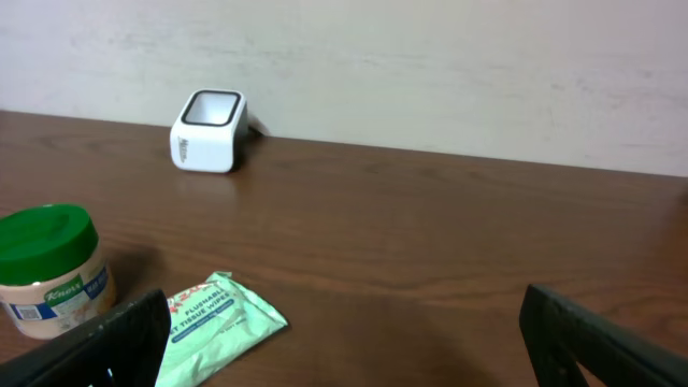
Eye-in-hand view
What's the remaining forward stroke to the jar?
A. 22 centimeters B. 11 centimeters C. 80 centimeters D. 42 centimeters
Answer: B
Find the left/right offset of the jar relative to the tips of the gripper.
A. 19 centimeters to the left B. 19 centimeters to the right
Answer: A
